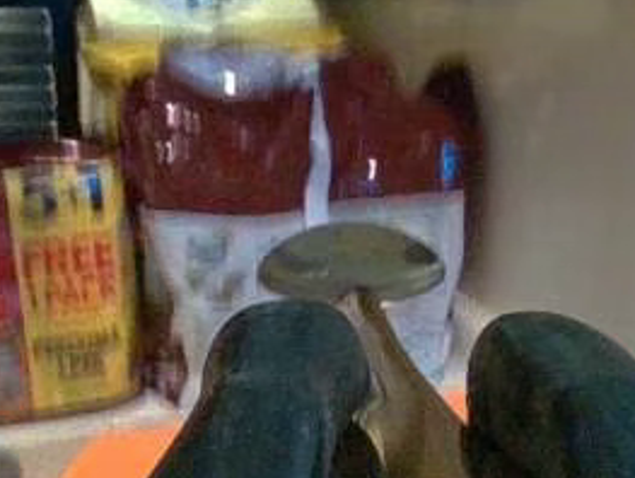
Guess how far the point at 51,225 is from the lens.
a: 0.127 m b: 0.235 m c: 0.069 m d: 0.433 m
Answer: d
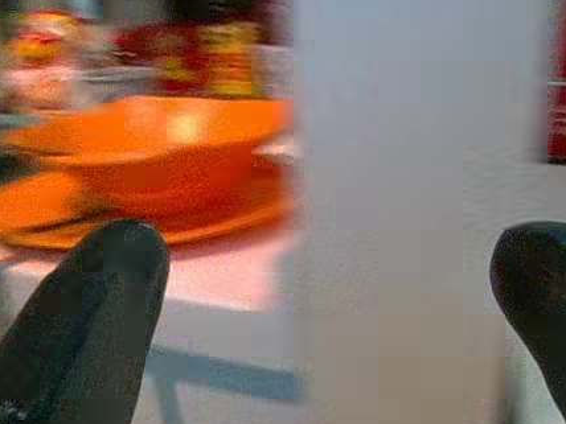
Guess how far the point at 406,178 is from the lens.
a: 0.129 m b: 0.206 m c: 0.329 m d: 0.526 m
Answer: b
